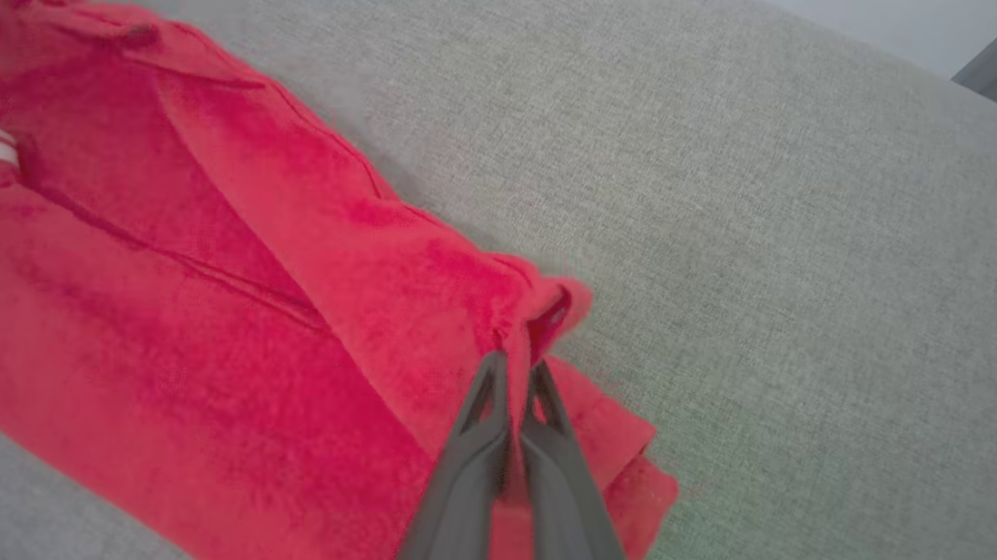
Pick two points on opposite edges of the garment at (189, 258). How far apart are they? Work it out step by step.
Real size ≈ 15.4 cm
Endpoints: (53, 464), (294, 100)
Apparent size = √((294 − 53)² + (464 − 100)²) = 437 px
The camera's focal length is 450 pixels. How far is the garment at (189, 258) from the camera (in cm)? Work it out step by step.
Distance from the camera = focal length × real size ÷ apparent size = 450 × 15.4 ÷ 437 = 15.9 cm
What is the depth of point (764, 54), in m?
0.222
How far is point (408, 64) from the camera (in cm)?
20.3
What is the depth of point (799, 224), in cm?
18.7
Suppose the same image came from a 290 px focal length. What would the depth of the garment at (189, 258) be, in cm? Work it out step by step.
Distance from the camera = focal length × real size ÷ apparent size = 290 × 15.4 ÷ 437 = 10.2 cm
